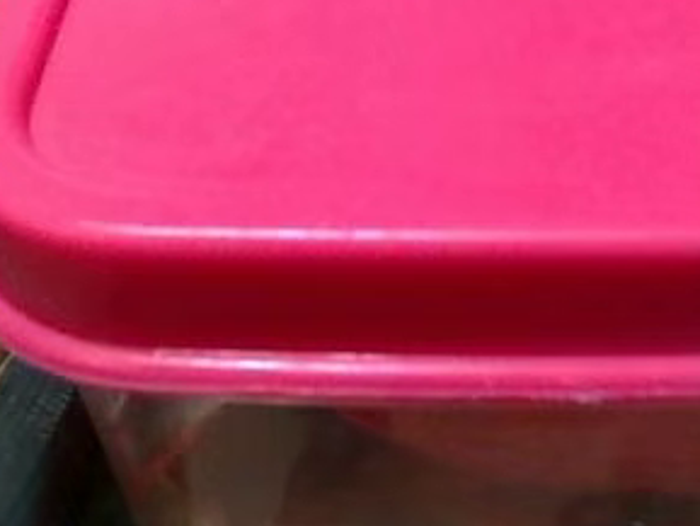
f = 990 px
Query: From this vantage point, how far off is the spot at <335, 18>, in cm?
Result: 6 centimeters.
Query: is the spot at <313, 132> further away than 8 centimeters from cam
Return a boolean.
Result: False
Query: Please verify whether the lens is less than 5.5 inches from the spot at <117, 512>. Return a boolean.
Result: True
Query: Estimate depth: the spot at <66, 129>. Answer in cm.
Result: 5 centimeters.
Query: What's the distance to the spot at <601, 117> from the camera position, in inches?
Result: 2 inches.
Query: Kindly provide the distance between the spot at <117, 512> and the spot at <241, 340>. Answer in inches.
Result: 1 inch.
